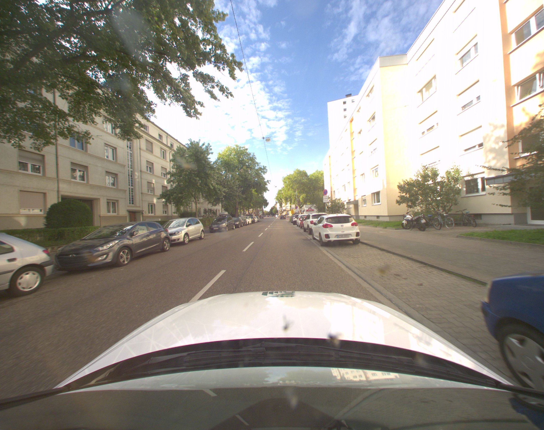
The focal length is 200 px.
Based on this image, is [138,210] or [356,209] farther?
[356,209]

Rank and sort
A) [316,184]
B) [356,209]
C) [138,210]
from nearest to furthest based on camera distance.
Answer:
[138,210]
[356,209]
[316,184]

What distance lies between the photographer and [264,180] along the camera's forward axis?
166 ft

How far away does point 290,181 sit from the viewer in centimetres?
7198

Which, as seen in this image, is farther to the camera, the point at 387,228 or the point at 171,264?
the point at 387,228

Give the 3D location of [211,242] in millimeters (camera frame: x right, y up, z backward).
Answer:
(-3647, -1597, -11554)

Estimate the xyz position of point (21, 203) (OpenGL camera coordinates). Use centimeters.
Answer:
(-1843, 74, -1477)

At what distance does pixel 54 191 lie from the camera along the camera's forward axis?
663 inches

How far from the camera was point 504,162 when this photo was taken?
10.9 metres

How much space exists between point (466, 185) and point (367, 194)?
36.0 ft

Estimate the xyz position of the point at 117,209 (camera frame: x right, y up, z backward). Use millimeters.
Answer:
(-18212, 454, -23408)

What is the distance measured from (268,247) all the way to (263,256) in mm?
2199

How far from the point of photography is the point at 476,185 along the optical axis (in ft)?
43.5

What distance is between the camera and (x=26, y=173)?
49.9ft

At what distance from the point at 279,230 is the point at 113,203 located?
19.6m

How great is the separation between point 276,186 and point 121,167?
3395 centimetres

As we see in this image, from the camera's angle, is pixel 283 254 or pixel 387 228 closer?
pixel 283 254

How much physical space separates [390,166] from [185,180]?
20.6m

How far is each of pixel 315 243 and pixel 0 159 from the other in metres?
21.4

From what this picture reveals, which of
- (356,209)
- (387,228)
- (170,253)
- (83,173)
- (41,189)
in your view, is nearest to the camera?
(170,253)

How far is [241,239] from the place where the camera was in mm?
12678

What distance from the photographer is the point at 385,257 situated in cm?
638

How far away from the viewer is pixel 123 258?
660cm
